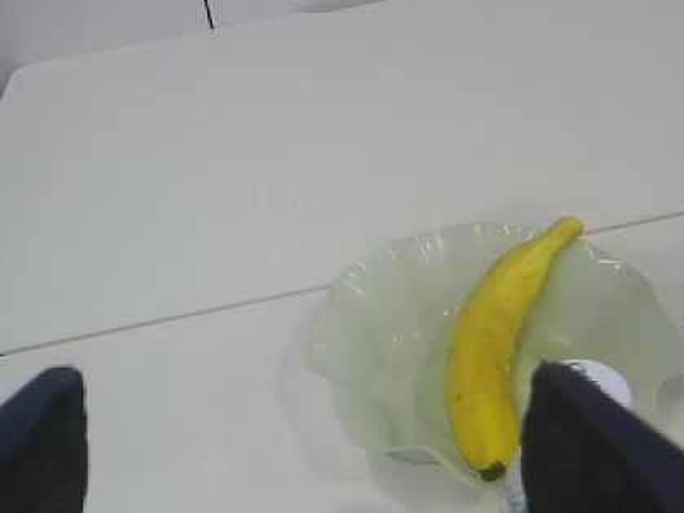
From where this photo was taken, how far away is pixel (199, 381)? 0.565 meters
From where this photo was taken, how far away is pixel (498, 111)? 0.806 meters
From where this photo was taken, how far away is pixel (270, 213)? 0.715 meters
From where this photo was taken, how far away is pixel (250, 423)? 0.531 meters
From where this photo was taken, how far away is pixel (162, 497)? 0.494 meters
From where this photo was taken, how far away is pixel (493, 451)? 0.428 meters
